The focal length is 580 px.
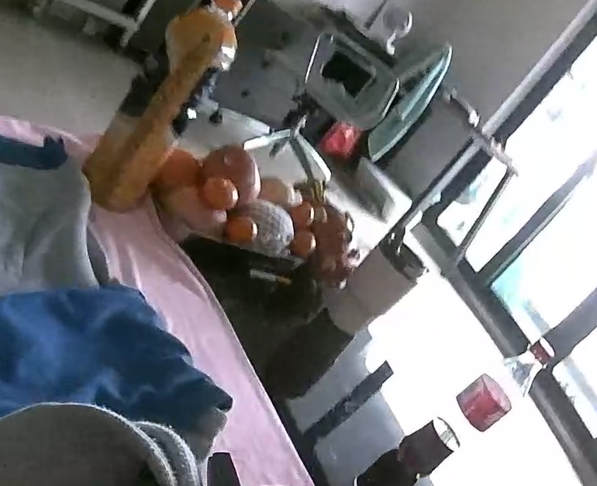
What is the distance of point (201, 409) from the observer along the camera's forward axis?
46.6 cm

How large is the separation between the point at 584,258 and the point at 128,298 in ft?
8.880

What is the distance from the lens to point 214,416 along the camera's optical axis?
1.527 ft

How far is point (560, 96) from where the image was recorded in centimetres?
289.0

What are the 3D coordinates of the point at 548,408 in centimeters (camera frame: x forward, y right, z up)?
(253.6, 123.4, -74.1)

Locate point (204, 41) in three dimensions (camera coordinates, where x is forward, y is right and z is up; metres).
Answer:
(0.595, -0.094, 0.219)

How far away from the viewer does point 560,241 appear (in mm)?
2778

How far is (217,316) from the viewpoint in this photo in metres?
0.651

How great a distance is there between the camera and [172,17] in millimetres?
2423

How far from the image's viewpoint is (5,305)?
409 millimetres

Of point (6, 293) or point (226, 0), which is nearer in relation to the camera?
point (6, 293)

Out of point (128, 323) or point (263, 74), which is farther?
point (263, 74)

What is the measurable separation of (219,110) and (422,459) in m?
2.162

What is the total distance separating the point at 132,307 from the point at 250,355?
17.8 cm

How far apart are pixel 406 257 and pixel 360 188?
2294 mm

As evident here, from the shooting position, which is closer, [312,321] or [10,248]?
[10,248]

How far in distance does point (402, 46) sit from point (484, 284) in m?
1.341

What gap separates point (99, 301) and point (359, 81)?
2.492 m

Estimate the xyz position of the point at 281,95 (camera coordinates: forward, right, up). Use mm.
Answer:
(2691, -66, 697)

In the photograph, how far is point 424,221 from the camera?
127.41 inches

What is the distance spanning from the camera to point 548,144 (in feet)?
9.520

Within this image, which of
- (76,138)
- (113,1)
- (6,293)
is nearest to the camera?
(6,293)

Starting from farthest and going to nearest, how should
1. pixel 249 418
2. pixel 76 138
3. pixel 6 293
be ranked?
pixel 76 138 → pixel 249 418 → pixel 6 293
